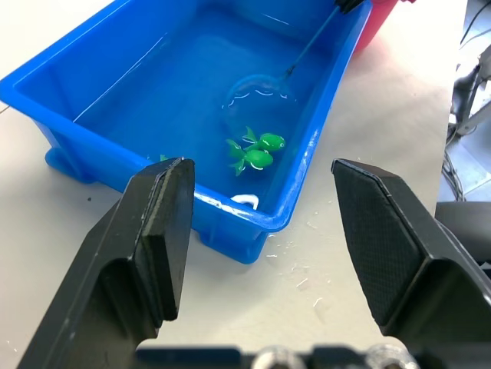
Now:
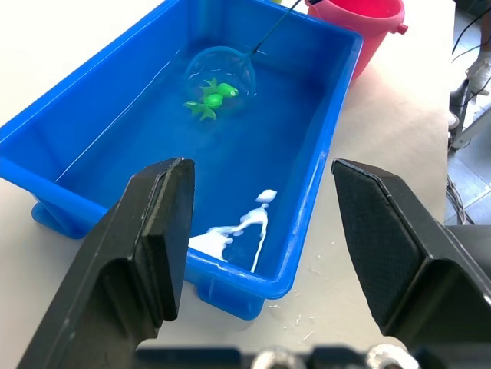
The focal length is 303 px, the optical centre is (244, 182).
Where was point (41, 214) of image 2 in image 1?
[53, 159]
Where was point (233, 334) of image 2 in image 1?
[232, 277]
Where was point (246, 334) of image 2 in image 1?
[244, 277]
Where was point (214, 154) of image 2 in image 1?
[219, 112]
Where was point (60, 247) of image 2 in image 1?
[70, 190]
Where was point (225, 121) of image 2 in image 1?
[231, 82]
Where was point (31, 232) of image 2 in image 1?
[44, 175]
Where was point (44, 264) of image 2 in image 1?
[55, 204]
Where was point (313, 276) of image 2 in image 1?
[310, 229]
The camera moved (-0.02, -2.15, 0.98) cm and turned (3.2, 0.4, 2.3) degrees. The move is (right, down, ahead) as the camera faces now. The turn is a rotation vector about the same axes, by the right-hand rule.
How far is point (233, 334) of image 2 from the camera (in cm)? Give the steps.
In image 1: (232, 277)
Lens distortion: small
Without the rotation = (232, 277) rotated by (-3.2, -0.4, -2.3) degrees = (234, 296)
Shift in y = 296 - 334 = -38 px
Pixels from centre = 296 - 182 = 114 px
Depth = (focal length · move down - pixels from centre · move ahead) / shift = (303 · (-2.15) - 114 · 0.98) / (-38) = (-651.45 - 111.72) / (-38) = -763.17 / (-38) = 20.1 cm
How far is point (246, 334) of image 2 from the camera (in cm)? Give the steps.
In image 1: (244, 277)
Lens distortion: small
Without the rotation = (244, 277) rotated by (-3.2, -0.4, -2.3) degrees = (246, 296)
Shift in y = 296 - 334 = -38 px
Pixels from centre = 296 - 182 = 114 px
Depth = (focal length · move down - pixels from centre · move ahead) / shift = (303 · (-2.15) - 114 · 0.98) / (-38) = (-651.45 - 111.72) / (-38) = -763.17 / (-38) = 20.1 cm
